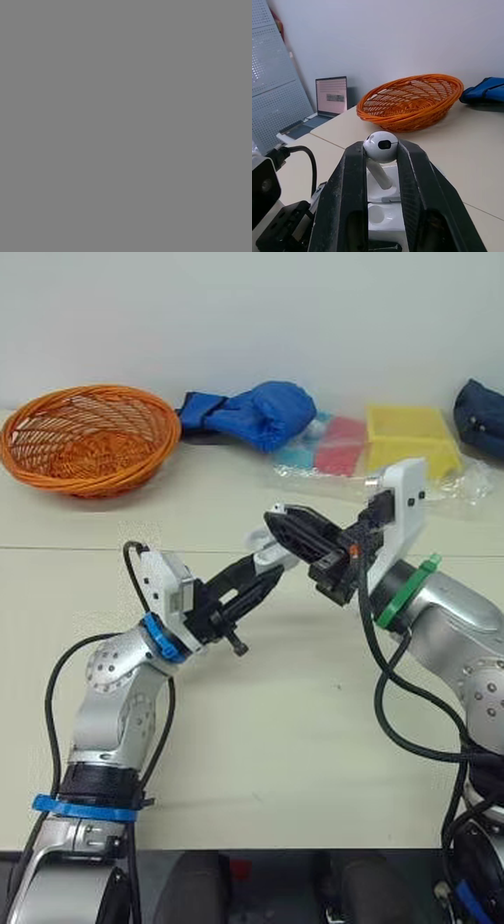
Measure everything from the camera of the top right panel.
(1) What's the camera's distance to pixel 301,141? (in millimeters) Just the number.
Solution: 591
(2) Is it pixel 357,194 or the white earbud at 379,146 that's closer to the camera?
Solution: pixel 357,194
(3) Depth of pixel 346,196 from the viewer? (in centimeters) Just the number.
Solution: 6.1
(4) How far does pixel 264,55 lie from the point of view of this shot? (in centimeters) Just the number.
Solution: 110.6
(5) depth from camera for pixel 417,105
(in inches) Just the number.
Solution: 23.1
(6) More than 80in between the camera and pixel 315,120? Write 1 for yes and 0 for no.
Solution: 0
